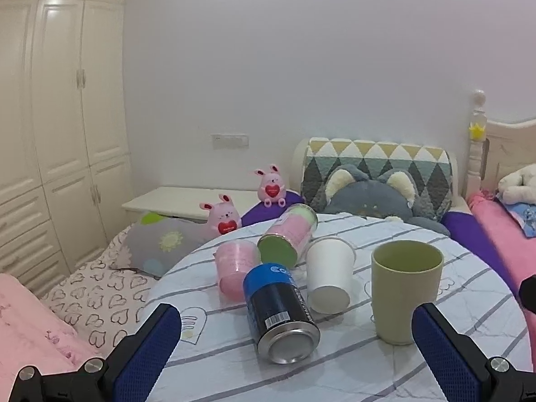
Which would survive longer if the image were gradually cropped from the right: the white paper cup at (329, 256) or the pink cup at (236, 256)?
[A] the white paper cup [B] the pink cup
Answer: B
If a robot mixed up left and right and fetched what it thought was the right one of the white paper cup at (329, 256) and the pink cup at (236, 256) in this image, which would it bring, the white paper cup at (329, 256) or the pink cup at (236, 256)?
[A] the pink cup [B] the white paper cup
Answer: A
